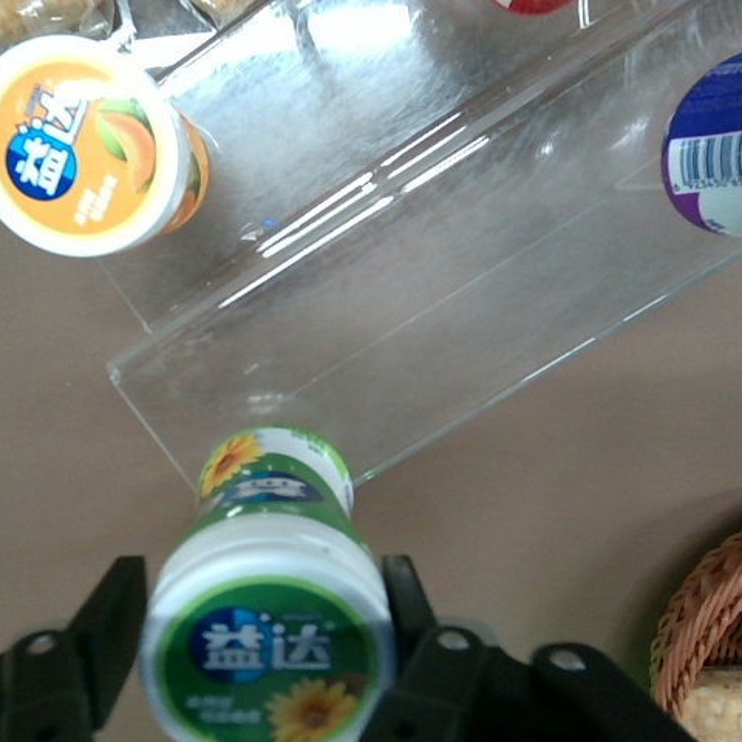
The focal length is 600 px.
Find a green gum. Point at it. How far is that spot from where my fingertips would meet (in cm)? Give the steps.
Where the fingertips would meet: at (267, 576), depth ~ 15.5 cm
Green gum: at (268, 619), depth ~ 12.0 cm
Forward = object depth - fingertip depth = 12.0 - 15.5 = -3.5 cm
Right of the fingertips ~ 0.2 cm
Down from the fingertips ~ -0.4 cm
Straight-line distance = sqrt(forward**2 + right**2 + down**2) = sqrt((-3.5)**2 + 0.2**2 + (-0.4)**2) = 3.5 cm
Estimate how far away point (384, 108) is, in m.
0.307
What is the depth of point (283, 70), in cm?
30.1
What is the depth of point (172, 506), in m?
0.368
